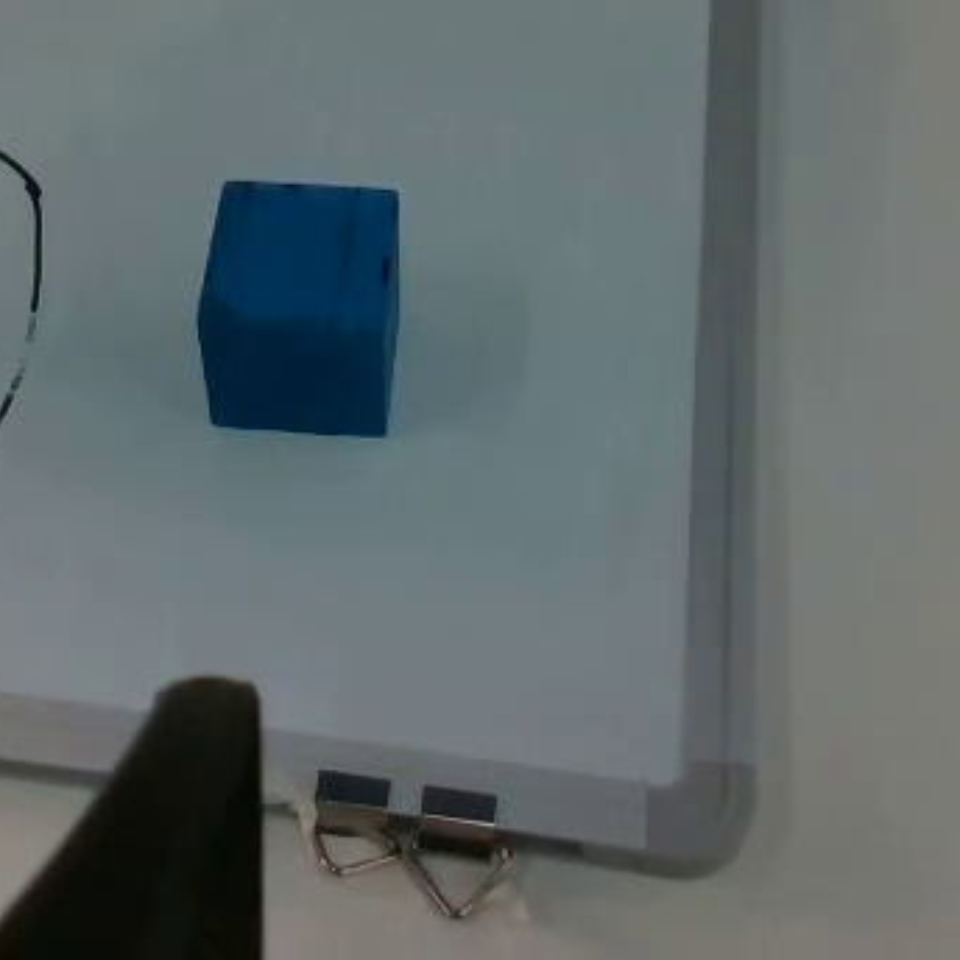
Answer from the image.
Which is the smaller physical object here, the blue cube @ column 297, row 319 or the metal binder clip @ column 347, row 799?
metal binder clip
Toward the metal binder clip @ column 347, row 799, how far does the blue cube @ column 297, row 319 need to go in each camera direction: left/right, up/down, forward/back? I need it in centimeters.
right: 1.2; down: 11.2; back: 3.3
